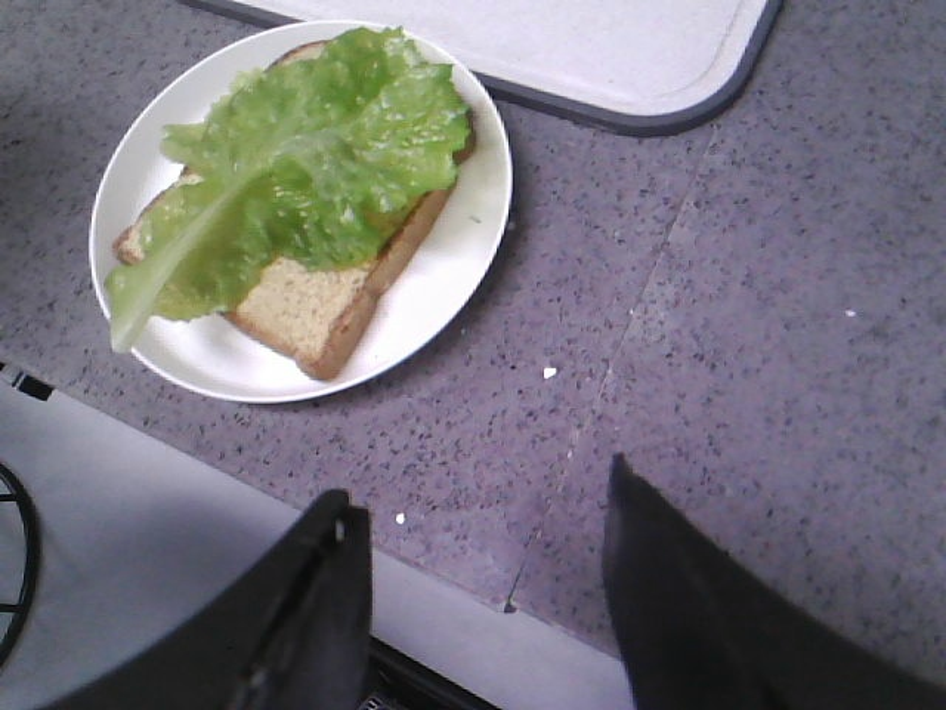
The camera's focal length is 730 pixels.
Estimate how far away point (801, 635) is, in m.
0.071
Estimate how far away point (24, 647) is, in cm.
120.4
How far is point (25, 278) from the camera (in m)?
0.344
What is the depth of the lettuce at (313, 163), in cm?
29.5
